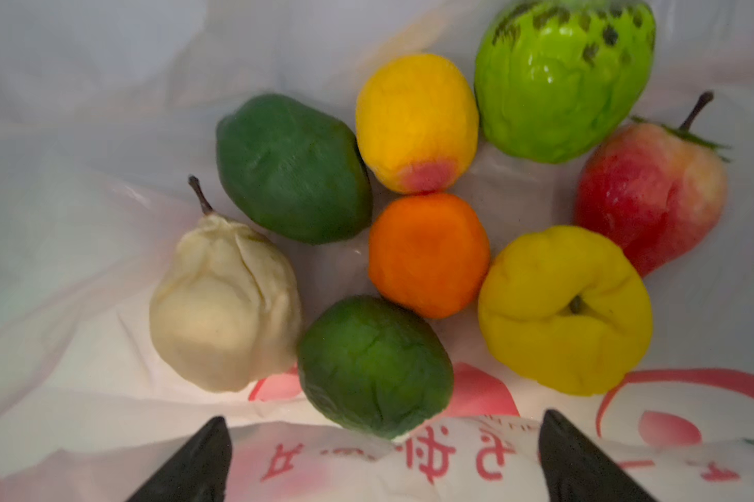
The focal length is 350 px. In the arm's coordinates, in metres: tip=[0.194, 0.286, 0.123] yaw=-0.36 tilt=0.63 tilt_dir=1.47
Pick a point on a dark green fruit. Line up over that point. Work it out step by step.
Dark green fruit: pixel (377, 371)
Going straight down, the gripper lands at: (403, 370)
Gap right in the image ≈ -0.012 m
Gap up in the image ≈ 0.000 m
Image right, in the arm's axes = (cos(yaw), sin(yaw)) = (cos(-0.36), sin(-0.36)) = (0.936, -0.352)
Image up, in the arm's axes = (-sin(yaw), cos(yaw)) = (0.352, 0.936)
Move = gap right × image right + gap up × image up = -0.012 × (0.936, -0.352) + 0.000 × (0.352, 0.936) = (-0.011, 0.004) m
Goal = tip + move = (0.194, 0.286) + (-0.011, 0.004) = (0.183, 0.290) m
Distance to move = √((-0.011)² + 0.004²) = 0.012 m
Lined up already (within 0.02 m)? 0.012 < 0.02, so yes
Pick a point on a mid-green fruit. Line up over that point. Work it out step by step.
Mid-green fruit: pixel (565, 51)
Going straight down, the gripper lands at: (403, 370)
Gap right in the image ≈ 0.071 m
Gap up in the image ≈ 0.125 m
Image right, in the arm's axes = (cos(yaw), sin(yaw)) = (cos(-0.36), sin(-0.36)) = (0.936, -0.352)
Image up, in the arm's axes = (-sin(yaw), cos(yaw)) = (0.352, 0.936)
Move = gap right × image right + gap up × image up = 0.071 × (0.936, -0.352) + 0.125 × (0.352, 0.936) = (0.110, 0.092) m
Goal = tip + move = (0.194, 0.286) + (0.110, 0.092) = (0.304, 0.378) m
Distance to move = √(0.110² + 0.092²) = 0.143 m
Lined up already (within 0.02 m)? 0.143 ≥ 0.02, so no
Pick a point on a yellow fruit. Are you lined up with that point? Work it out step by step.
Yellow fruit: pixel (418, 111)
Going straight down, the gripper lands at: (403, 370)
Gap right in the image ≈ 0.010 m
Gap up in the image ≈ 0.109 m
Image right, in the arm's axes = (cos(yaw), sin(yaw)) = (cos(-0.36), sin(-0.36)) = (0.936, -0.352)
Image up, in the arm's axes = (-sin(yaw), cos(yaw)) = (0.352, 0.936)
Move = gap right × image right + gap up × image up = 0.010 × (0.936, -0.352) + 0.109 × (0.352, 0.936) = (0.048, 0.099) m
Goal = tip + move = (0.194, 0.286) + (0.048, 0.099) = (0.242, 0.385) m
Distance to move = √(0.048² + 0.099²) = 0.110 m
Lined up (within 0.02 m)? 0.110 ≥ 0.02, so no
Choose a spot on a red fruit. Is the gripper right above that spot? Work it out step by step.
Red fruit: pixel (652, 186)
Going straight down, the gripper lands at: (403, 370)
Gap right in the image ≈ 0.112 m
Gap up in the image ≈ 0.077 m
Image right, in the arm's axes = (cos(yaw), sin(yaw)) = (cos(-0.36), sin(-0.36)) = (0.936, -0.352)
Image up, in the arm's axes = (-sin(yaw), cos(yaw)) = (0.352, 0.936)
Move = gap right × image right + gap up × image up = 0.112 × (0.936, -0.352) + 0.077 × (0.352, 0.936) = (0.132, 0.033) m
Goal = tip + move = (0.194, 0.286) + (0.132, 0.033) = (0.326, 0.319) m
Distance to move = √(0.132² + 0.033²) = 0.136 m
Lined up (within 0.02 m)? 0.136 ≥ 0.02, so no
